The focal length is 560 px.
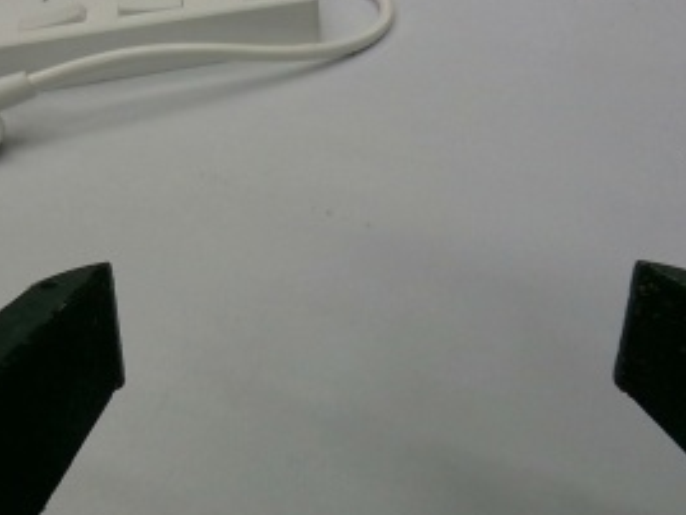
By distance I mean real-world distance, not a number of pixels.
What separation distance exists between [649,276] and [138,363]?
0.125 m

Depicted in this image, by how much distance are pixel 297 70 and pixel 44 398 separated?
0.703 ft

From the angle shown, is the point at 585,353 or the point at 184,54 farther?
the point at 184,54

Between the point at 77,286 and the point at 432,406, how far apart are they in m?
0.094

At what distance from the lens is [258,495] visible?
0.422ft

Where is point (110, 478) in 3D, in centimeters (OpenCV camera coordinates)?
(-5.6, 5.3, 13.1)

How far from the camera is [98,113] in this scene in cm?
23.5

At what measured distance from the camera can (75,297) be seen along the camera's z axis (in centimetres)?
7.8

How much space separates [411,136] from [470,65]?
2.43 inches

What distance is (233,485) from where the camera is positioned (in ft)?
0.427

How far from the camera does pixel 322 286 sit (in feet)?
0.557

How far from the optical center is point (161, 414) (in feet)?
0.467

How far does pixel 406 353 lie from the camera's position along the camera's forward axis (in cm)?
15.4

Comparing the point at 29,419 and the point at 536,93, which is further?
the point at 536,93

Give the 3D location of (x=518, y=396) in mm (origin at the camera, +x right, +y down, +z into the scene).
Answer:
(45, 36, 145)

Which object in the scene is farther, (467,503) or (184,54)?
(184,54)

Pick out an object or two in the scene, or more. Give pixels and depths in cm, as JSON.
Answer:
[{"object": "strip", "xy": [85, 11], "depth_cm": 24.4}]

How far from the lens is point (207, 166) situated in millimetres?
209
